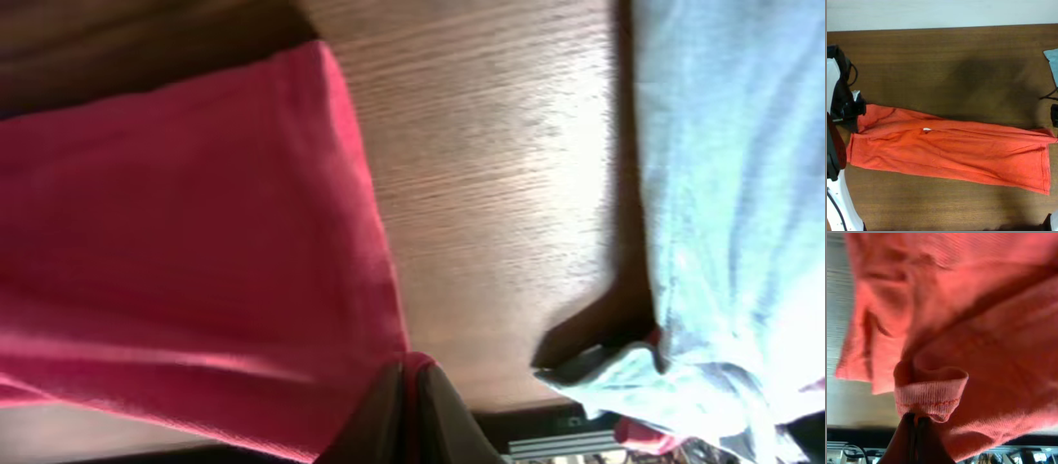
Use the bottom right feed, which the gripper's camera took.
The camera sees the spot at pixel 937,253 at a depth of 11.5 centimetres.
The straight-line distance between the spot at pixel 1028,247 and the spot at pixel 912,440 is 11.5 centimetres.
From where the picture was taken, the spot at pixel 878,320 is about 14.2 centimetres away.
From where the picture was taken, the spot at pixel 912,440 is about 6.7 centimetres away.
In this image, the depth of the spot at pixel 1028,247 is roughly 12.0 centimetres.
